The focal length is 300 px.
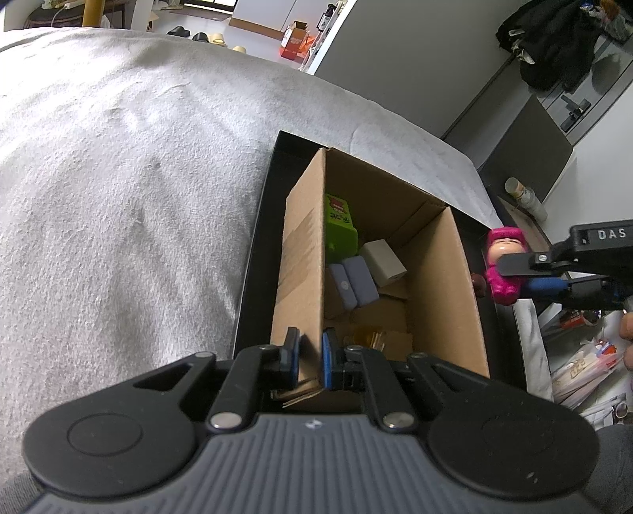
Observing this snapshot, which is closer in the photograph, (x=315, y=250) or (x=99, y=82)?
(x=315, y=250)

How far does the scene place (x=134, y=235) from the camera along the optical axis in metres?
0.23

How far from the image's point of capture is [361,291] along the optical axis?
0.24 m

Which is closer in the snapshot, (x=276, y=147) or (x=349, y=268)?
(x=349, y=268)

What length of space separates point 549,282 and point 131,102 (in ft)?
1.77

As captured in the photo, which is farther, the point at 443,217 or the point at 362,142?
the point at 362,142

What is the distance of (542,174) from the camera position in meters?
0.85

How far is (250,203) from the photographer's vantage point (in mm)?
303

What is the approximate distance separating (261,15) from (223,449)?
2932 millimetres

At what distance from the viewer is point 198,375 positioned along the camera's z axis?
0.246 ft

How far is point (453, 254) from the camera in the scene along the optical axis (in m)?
0.26

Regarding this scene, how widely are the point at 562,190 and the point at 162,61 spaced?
137.9 centimetres

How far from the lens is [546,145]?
77.0 cm

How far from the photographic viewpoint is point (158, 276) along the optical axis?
0.731ft

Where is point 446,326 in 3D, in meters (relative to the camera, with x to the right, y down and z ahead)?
(0.122, 0.057, 0.247)

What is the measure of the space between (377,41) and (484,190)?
1115 mm

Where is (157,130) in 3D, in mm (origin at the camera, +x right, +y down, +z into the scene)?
(-199, -170, 309)

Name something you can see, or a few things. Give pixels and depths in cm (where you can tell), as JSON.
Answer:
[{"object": "black tray", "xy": [256, 253], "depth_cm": 26.0}, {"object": "white cube", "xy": [381, 258], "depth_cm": 30.3}, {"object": "open cardboard box", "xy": [435, 284], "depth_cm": 27.6}, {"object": "grey cabinet", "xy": [525, 154], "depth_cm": 79.1}, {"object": "green toy block", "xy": [340, 229], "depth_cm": 25.5}, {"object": "floor", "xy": [605, 384]}]
